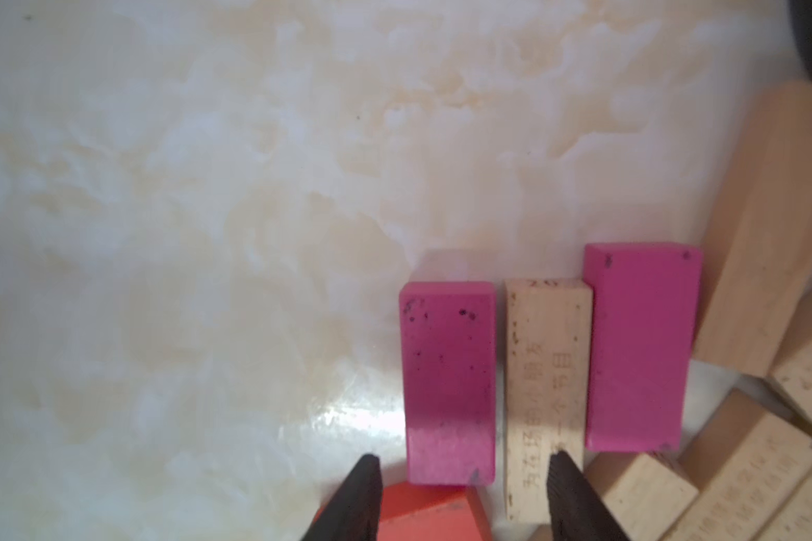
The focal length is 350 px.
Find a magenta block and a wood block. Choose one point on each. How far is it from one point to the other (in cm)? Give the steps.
Magenta block: pixel (447, 371), depth ≈ 10.8 cm
Wood block: pixel (546, 371), depth ≈ 11.0 cm
Gap across the image ≈ 3.1 cm
Depth gap = 11.0 - 10.8 = 0.2 cm
Straight-line distance = sqrt(gap across the image^2 + depth gap^2) = sqrt(3.1^2 + 0.2^2) = 3.1 cm
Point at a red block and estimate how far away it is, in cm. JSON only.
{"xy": [428, 535], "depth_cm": 12.2}
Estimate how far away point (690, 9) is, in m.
0.100
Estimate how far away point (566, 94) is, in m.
0.106
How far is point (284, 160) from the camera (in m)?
0.112
